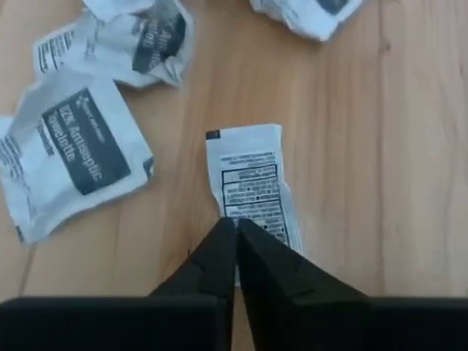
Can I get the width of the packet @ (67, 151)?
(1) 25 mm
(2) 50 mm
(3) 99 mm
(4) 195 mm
2
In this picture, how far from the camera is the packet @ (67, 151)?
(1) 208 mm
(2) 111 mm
2
